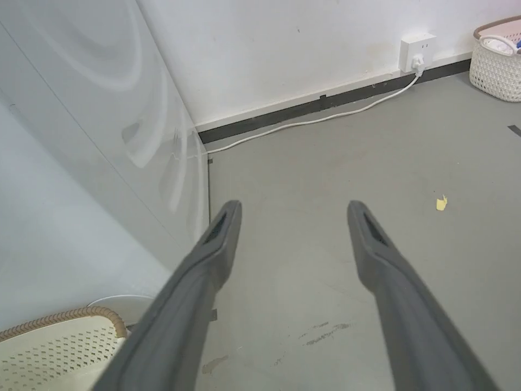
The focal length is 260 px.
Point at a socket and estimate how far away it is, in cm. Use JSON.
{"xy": [417, 44], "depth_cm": 74.7}
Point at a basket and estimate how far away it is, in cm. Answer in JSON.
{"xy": [516, 76], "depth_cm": 68.0}
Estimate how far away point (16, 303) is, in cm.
34.0
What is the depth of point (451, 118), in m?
0.74
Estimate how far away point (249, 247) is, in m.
0.56
